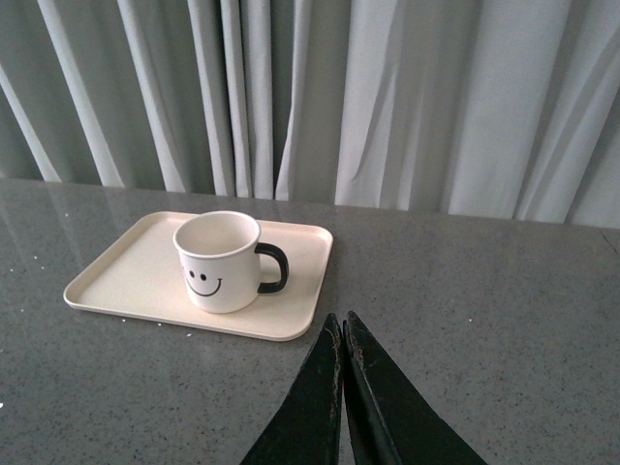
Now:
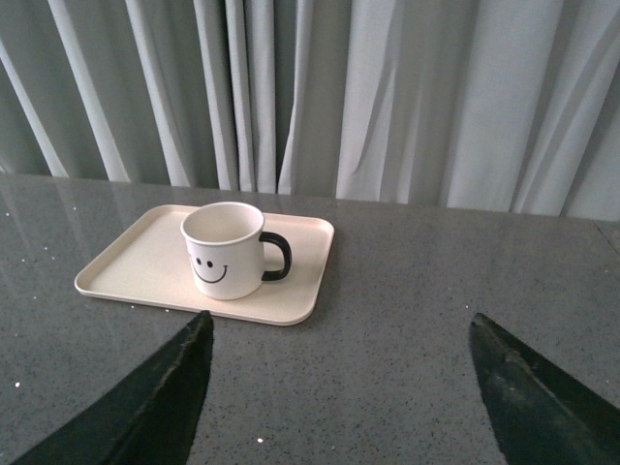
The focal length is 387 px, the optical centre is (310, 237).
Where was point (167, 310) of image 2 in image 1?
[159, 324]
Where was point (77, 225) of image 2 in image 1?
[68, 232]
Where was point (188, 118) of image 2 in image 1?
[183, 122]
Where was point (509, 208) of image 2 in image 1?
[512, 215]
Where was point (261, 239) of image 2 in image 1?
[256, 251]
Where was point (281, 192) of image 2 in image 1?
[278, 198]
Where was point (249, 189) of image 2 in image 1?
[246, 195]
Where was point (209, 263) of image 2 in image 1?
[203, 276]
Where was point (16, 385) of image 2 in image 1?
[0, 405]
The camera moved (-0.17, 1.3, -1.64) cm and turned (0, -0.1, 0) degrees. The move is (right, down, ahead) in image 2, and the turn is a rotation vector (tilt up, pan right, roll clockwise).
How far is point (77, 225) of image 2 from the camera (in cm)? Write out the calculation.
In image 1: (68, 232)
Lens distortion: small
Corrected for the turn = (68, 232) rotated by (0, 0.1, 0) degrees = (69, 232)
Disparity in x = 69 - 77 = -8 px, too small to triangulate
Estimated depth: about 61.6 cm
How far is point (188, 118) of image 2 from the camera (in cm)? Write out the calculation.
In image 1: (183, 122)
Lens distortion: small
Corrected for the turn = (183, 122) rotated by (0, 0.1, 0) degrees = (184, 122)
Disparity in x = 184 - 188 = -4 px, too small to triangulate
Estimated depth: about 69.1 cm
